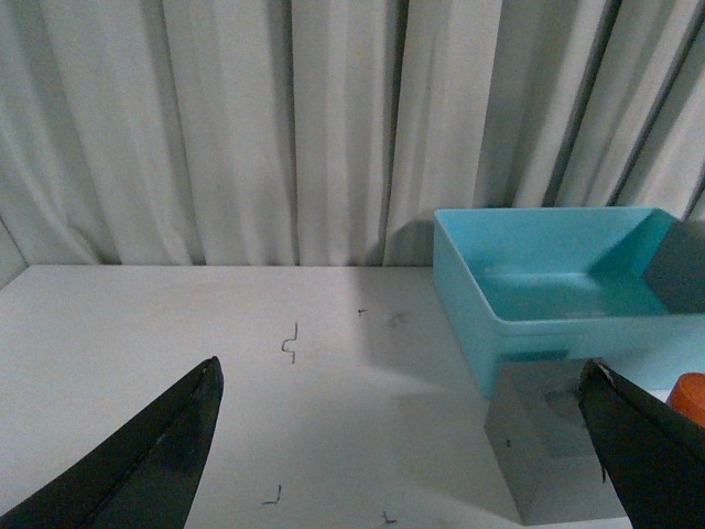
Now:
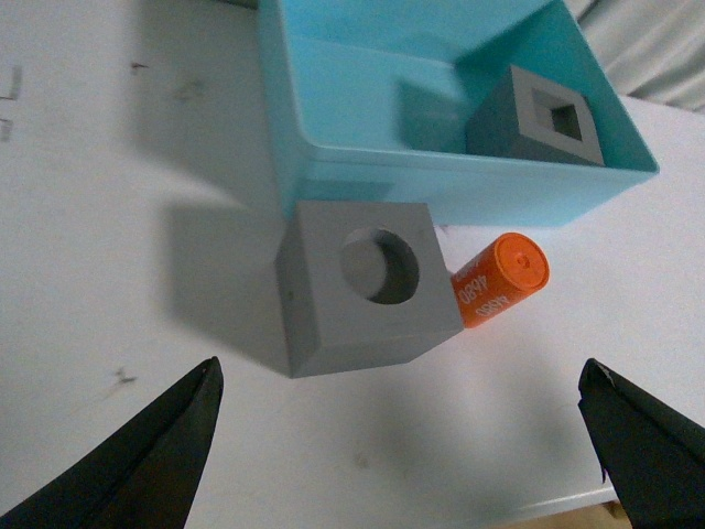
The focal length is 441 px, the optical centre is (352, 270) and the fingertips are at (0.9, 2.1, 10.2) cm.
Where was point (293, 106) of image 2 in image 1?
[482, 304]
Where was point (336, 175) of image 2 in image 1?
[524, 347]
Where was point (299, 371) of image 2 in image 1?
[530, 517]
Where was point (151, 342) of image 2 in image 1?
[402, 492]
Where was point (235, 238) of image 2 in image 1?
[449, 414]
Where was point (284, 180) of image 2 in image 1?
[479, 365]
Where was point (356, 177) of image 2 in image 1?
[539, 348]
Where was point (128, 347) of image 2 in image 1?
[386, 496]
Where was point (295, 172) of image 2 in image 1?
[490, 352]
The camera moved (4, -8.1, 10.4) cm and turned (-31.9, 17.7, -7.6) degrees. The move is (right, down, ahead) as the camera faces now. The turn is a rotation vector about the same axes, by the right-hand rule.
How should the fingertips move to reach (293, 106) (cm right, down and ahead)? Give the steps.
Same point in image 1: (482, 304)
Lens distortion: small
Corrected for the turn = (482, 304) rotated by (31.9, -17.7, 7.6) degrees = (357, 53)
Shift in x = 357 - 293 = 64 px
Pixels from centre = 357 - 352 = 5 px
Depth = (focal length * move right - pixels from centre * move ahead) / shift = (441 * 4 - 5 * 10.4) / 64 = (1764 - 52) / 64 = 1712 / 64 = 26.8 cm
Right of the camera = (x - centre x) * depth / focal length = (293 - 352) * 26.8 / 441 = -3.6 cm
Down from the camera = (y - centre y) * depth / focal length = (106 - 270) * 26.8 / 441 = -10.0 cm
From the fingertips = (right, down, depth) - fingertips = (-3.6, -10.0, 26.8) - (0.9, 2.1, 10.2) = (-4.5, -12.1, 16.6) cm
Between the fingers? no
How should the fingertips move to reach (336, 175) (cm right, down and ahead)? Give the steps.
Same point in image 1: (524, 347)
Lens distortion: small
Corrected for the turn = (524, 347) rotated by (31.9, -17.7, 7.6) degrees = (387, 107)
Shift in y = 107 - 175 = -68 px
Pixels from centre = 107 - 270 = -163 px
Depth = (focal length * move down - pixels from centre * move ahead) / shift = (441 * (-8.1) - (-163) * 10.4) / (-68) = (-3572.1 - (-1695.2)) / (-68) = -1876.9 / (-68) = 27.6 cm
Right of the camera = (x - centre x) * depth / focal length = (336 - 352) * 27.6 / 441 = -1.0 cm
Down from the camera = (y - centre y) * depth / focal length = (175 - 270) * 27.6 / 441 = -5.9 cm
From the fingertips = (right, down, depth) - fingertips = (-1.0, -5.9, 27.6) - (0.9, 2.1, 10.2) = (-1.9, -8.0, 17.4) cm
Between the fingers? no
